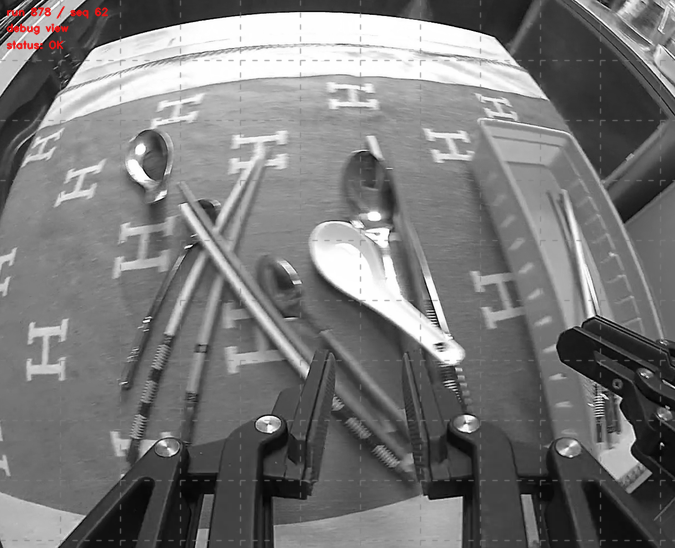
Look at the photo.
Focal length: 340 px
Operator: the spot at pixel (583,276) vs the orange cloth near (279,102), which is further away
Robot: orange cloth near (279,102)
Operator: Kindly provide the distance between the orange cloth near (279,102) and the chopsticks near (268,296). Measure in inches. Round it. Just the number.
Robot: 8
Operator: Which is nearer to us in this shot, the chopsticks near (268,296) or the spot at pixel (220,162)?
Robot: chopsticks near (268,296)
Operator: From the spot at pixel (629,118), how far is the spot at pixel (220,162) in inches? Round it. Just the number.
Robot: 31
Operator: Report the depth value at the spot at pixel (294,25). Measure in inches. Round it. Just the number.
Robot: 14
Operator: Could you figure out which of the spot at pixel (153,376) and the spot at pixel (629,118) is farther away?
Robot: spot at pixel (629,118)
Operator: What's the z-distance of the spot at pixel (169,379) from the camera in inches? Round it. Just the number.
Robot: 7
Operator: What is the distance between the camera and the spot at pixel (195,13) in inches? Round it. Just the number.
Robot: 25
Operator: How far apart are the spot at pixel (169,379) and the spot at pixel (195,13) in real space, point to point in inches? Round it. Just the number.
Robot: 36
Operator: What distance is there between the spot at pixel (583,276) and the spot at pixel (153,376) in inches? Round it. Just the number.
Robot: 13
